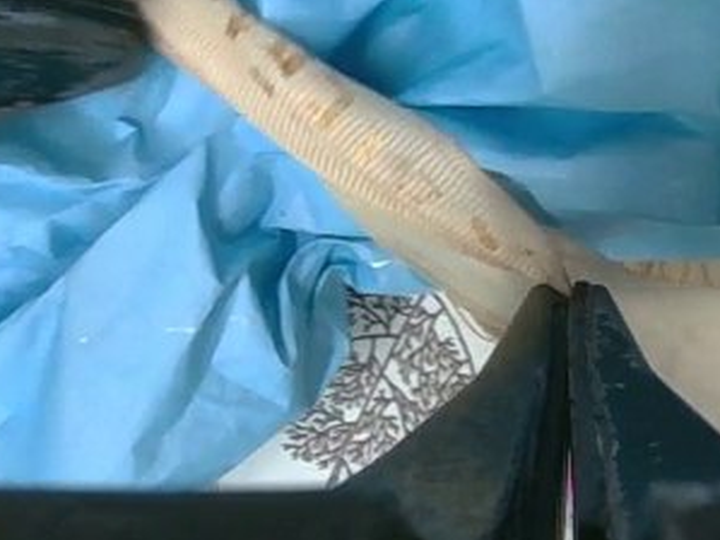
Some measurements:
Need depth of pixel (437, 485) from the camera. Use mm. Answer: 81 millimetres.
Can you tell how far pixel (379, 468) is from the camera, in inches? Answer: 3 inches.
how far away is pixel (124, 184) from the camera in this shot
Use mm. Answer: 163 millimetres.
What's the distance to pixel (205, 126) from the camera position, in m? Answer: 0.16 metres.
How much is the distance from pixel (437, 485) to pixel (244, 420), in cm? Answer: 9 centimetres.
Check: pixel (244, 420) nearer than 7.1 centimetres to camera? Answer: No.
